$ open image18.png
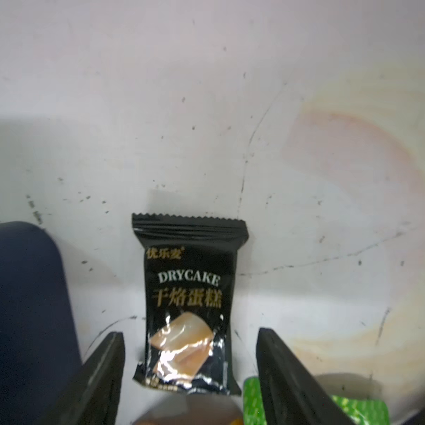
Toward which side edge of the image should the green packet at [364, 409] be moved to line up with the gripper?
left
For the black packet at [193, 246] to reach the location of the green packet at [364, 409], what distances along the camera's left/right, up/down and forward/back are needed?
8.3 centimetres right, 7.4 centimetres down, 0.7 centimetres forward
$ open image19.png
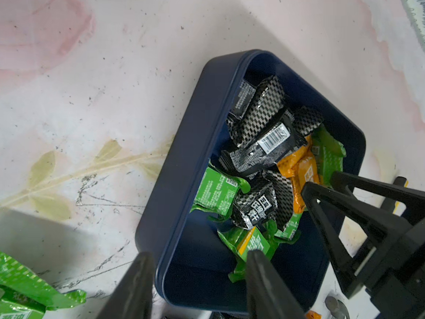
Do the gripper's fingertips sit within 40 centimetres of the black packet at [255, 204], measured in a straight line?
yes
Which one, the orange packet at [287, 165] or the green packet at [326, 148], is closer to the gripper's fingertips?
the orange packet
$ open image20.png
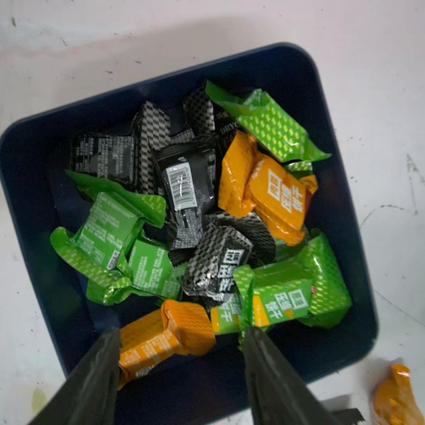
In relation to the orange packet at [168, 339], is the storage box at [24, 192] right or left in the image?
left
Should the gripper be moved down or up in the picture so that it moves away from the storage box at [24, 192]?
down
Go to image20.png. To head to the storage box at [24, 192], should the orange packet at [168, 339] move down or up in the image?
up
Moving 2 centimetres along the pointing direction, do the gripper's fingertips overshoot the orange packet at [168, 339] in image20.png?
no
